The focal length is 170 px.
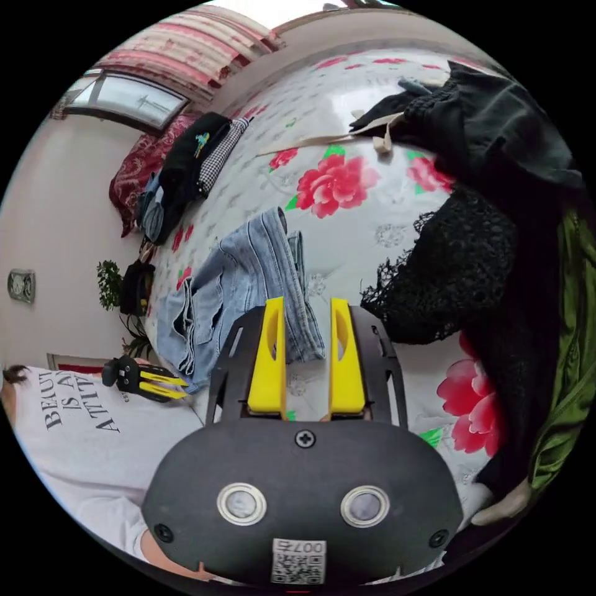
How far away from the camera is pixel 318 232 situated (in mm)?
288

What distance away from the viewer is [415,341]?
0.527 ft

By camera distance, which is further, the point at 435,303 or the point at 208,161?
the point at 208,161

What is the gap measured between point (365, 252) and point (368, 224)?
0.158 ft

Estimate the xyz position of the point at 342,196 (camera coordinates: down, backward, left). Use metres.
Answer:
(-0.191, -0.269, -0.079)

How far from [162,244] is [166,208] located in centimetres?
36.0

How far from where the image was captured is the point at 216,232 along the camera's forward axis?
1.650 ft

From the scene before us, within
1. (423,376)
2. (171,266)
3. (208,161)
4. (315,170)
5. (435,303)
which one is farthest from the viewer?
(171,266)

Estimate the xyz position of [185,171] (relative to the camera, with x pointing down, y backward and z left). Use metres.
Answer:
(-0.546, -0.504, 0.460)

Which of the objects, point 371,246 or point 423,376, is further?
point 371,246

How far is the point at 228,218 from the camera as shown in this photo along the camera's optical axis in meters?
0.469

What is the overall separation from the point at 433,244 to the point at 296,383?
10.83 inches

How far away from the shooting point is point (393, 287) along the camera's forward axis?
7.03 inches

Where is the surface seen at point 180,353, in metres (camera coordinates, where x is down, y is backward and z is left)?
(0.158, -0.477, 0.378)

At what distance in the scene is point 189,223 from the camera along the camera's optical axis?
2.335 feet

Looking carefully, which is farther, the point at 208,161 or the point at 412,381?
the point at 208,161

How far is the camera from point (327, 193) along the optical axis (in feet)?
0.941

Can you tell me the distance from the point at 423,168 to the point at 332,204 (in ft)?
0.579

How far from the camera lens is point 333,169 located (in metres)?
0.285

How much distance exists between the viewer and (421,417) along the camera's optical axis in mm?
167

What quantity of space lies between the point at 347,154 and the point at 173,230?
1112mm

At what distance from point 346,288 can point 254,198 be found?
1.179 ft

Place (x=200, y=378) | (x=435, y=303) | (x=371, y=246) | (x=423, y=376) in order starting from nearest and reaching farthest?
1. (x=435, y=303)
2. (x=423, y=376)
3. (x=371, y=246)
4. (x=200, y=378)
